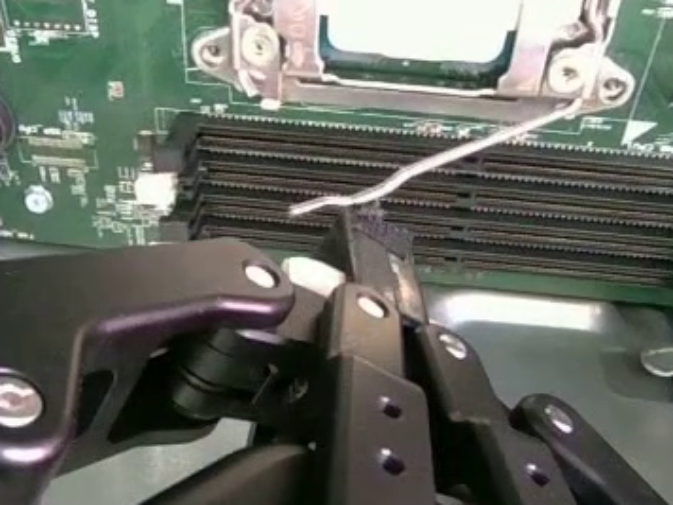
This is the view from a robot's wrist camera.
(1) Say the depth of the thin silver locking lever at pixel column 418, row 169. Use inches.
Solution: ~7.6 inches
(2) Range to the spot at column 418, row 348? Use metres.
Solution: ~0.125 metres
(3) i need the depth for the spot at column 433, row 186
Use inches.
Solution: ~7.7 inches
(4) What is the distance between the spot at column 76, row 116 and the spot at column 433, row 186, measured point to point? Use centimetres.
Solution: ~9.4 centimetres
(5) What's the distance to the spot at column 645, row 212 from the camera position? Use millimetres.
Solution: ~193 millimetres
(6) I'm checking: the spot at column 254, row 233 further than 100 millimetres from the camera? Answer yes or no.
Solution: yes
